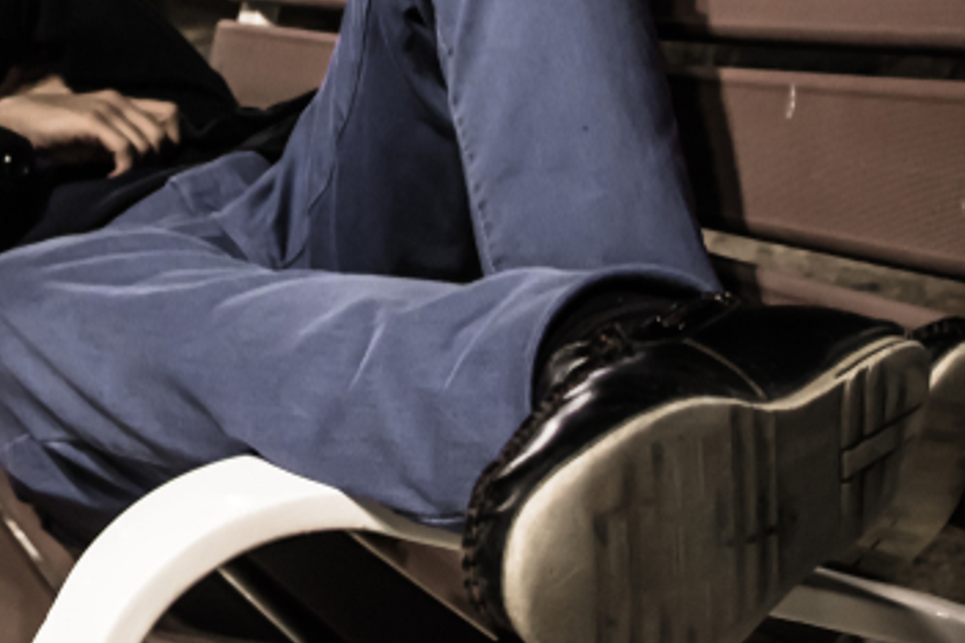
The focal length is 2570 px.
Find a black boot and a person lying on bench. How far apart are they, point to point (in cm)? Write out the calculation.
Black boot: at (688, 482), depth: about 149.4 cm
Person lying on bench: at (408, 281), depth: about 175.2 cm
Offset across the image: about 18.3 cm
Depth offset = 175.2 - 149.4 = 25.8 cm
Straight-line distance = sqrt(offset across the image^2 + depth offset^2) = sqrt(18.3^2 + 25.8^2) = 31.6 cm
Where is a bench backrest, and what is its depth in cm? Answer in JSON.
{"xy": [900, 108], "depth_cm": 197.7}
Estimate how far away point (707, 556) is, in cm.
150.2
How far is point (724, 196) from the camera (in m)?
2.243
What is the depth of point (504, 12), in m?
1.895
